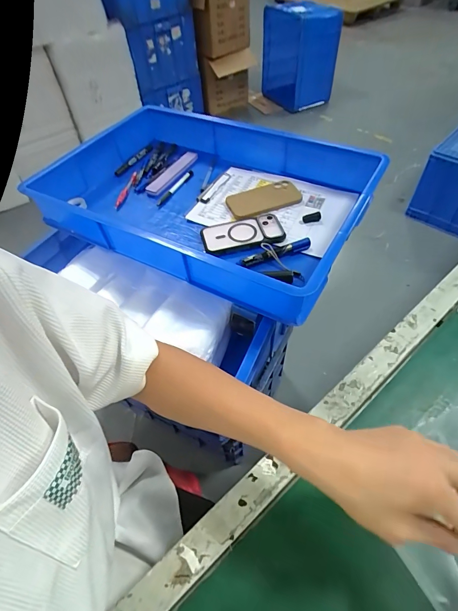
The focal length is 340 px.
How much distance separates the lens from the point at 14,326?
261mm

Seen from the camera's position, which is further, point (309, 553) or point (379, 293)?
point (379, 293)

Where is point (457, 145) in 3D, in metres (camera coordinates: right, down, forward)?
(1.064, -0.743, 1.593)

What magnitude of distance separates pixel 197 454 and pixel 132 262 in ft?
2.535

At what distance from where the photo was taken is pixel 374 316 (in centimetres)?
174.6

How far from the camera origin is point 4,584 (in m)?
0.230

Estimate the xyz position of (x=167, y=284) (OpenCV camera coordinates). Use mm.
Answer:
(-105, -36, 587)

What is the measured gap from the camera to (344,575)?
0.365 m

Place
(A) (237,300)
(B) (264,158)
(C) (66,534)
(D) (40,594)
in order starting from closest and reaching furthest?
(D) (40,594), (C) (66,534), (A) (237,300), (B) (264,158)

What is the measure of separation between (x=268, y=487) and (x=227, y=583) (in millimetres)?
104

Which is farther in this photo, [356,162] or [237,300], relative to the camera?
[356,162]

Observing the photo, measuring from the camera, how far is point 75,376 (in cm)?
30.2

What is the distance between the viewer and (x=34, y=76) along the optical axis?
186.6 cm

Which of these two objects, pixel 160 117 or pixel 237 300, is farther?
pixel 160 117

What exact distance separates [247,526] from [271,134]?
697 millimetres

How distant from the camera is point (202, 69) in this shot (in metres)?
2.201

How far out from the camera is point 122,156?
83.4cm

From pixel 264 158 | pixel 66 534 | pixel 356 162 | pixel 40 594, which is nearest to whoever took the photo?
pixel 40 594

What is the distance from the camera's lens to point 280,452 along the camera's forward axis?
31.9 centimetres

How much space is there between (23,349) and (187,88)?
225.4 centimetres

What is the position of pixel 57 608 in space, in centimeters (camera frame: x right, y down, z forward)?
(-13.4, 23.6, 26.7)

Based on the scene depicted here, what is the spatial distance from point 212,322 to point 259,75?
7.494 ft

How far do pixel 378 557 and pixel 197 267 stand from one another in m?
0.423
